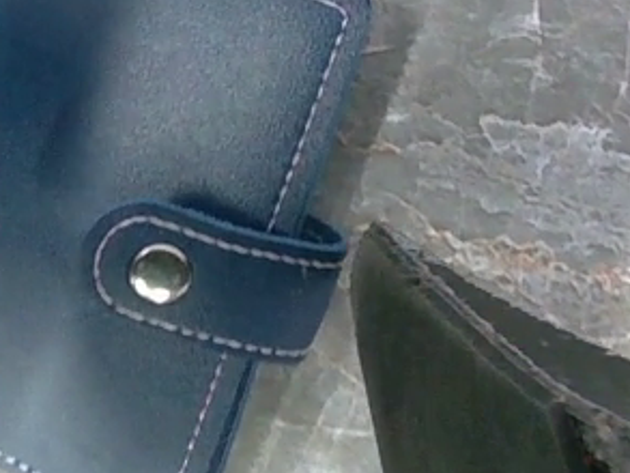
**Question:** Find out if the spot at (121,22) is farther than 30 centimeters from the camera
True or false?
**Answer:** false

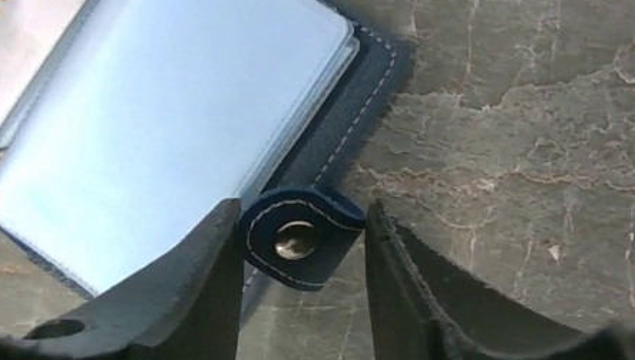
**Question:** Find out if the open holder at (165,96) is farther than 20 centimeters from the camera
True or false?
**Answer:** false

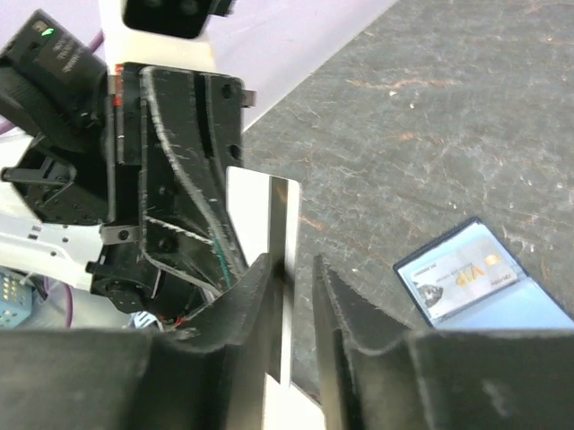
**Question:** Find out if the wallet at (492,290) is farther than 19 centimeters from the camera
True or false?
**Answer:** true

